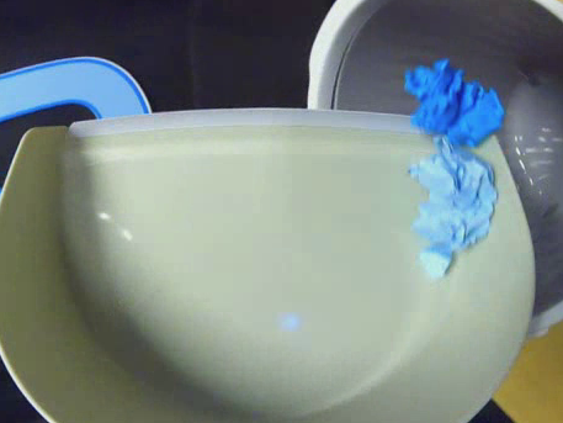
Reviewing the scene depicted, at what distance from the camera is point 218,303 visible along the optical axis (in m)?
0.121

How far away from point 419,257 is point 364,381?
51mm

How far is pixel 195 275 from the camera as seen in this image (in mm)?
123

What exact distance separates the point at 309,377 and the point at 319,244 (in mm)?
49

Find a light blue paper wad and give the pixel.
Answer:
[453, 205]

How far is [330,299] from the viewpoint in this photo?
0.123 metres

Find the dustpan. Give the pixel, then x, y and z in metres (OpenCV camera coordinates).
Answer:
(253, 284), at (-0.009, 0.026, 0.123)

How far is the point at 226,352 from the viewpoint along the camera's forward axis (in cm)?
11.7

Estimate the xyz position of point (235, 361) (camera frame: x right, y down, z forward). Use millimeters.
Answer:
(-14, 54, 116)

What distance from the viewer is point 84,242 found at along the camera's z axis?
12.2 cm

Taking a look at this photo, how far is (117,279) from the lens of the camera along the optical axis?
0.396 ft

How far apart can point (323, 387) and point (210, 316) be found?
0.046m

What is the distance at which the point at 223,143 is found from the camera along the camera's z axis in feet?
0.423

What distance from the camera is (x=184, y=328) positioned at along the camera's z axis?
0.387ft

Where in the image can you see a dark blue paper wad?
(453, 101)

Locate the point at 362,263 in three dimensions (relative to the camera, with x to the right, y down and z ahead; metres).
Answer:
(0.027, 0.019, 0.126)

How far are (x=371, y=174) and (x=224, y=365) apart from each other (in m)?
0.086
